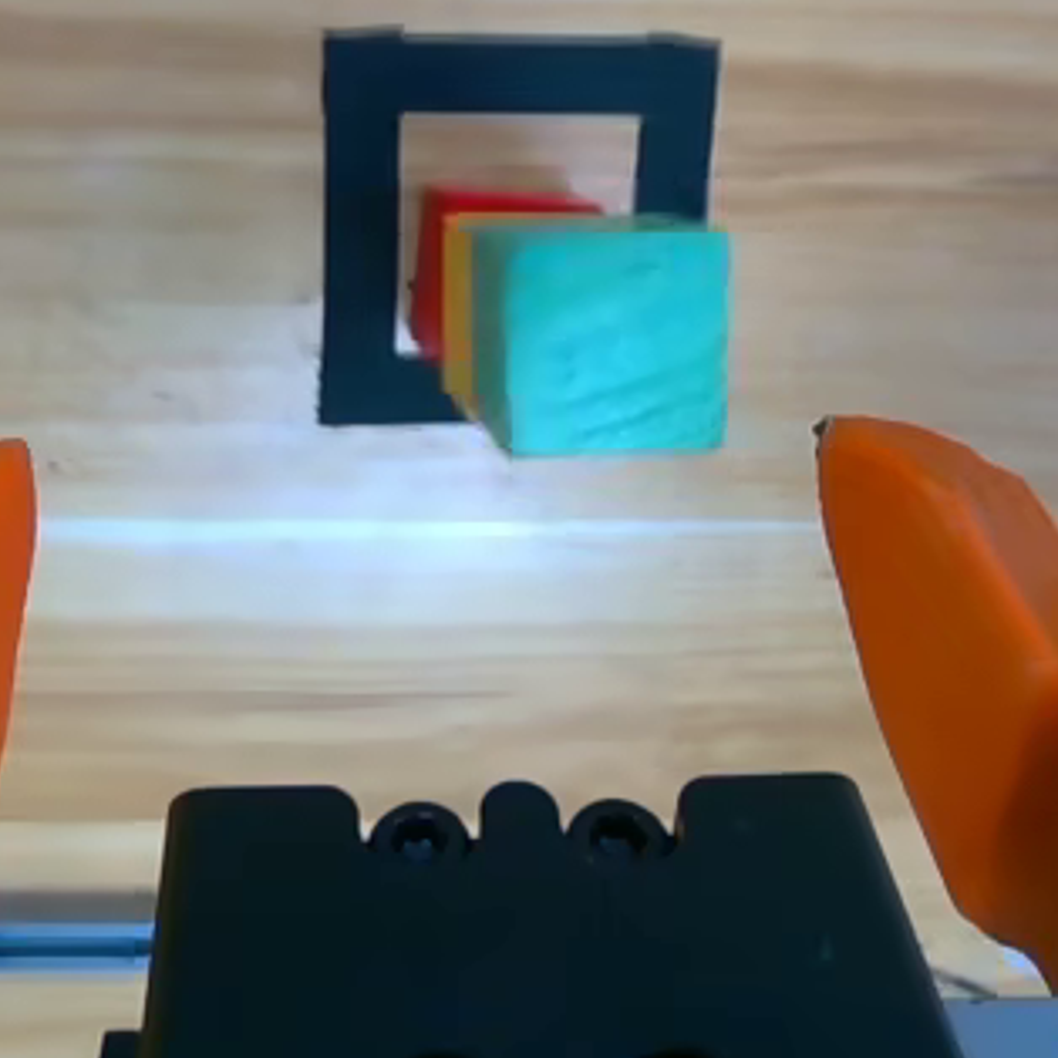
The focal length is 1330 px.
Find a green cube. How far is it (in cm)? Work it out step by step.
Position in the image: (594, 311)
Edges: (601, 217), (601, 453)
Apparent size = 453 - 217 = 236 px
Real size ≈ 4.2 cm
Distance = focal length * real size / apparent size = 1330 * 4.2 / 236 = 23.7 cm
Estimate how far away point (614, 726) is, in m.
0.384
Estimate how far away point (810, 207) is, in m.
0.353
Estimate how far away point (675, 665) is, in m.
0.381
